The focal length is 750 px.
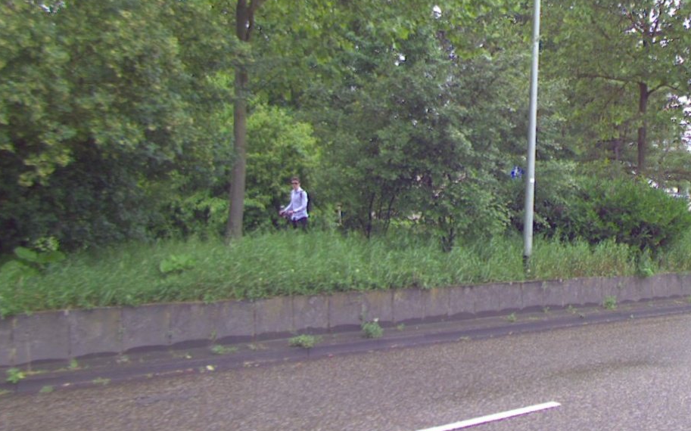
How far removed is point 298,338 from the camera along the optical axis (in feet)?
29.4

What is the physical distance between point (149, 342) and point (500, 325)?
4.82 metres

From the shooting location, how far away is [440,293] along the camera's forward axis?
417 inches

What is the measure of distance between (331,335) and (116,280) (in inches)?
103

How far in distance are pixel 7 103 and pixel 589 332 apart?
7.71 metres

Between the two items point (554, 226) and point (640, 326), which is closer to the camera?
point (640, 326)

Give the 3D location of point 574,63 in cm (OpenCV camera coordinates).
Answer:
(498, -318, 1583)

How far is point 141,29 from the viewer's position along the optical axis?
761 centimetres

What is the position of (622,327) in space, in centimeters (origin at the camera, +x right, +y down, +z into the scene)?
(415, 162, 1079)

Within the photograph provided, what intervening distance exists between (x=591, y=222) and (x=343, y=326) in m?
6.19

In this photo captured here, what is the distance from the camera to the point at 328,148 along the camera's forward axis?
12619mm

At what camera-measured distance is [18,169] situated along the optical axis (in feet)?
28.1

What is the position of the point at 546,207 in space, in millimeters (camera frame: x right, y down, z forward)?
(3834, -142, 13941)

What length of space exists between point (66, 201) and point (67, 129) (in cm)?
147

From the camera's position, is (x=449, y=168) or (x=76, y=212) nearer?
(x=76, y=212)

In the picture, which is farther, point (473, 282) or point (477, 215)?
point (477, 215)

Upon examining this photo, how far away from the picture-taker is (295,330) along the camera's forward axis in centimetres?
929

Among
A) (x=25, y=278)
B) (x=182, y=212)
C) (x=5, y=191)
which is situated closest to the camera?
(x=25, y=278)

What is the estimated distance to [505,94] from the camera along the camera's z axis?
1341 centimetres

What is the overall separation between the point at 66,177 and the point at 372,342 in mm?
3924

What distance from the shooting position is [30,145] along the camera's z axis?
873 centimetres

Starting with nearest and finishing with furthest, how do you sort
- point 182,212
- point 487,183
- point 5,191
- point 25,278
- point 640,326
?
point 25,278
point 5,191
point 640,326
point 487,183
point 182,212

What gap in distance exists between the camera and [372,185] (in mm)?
11846
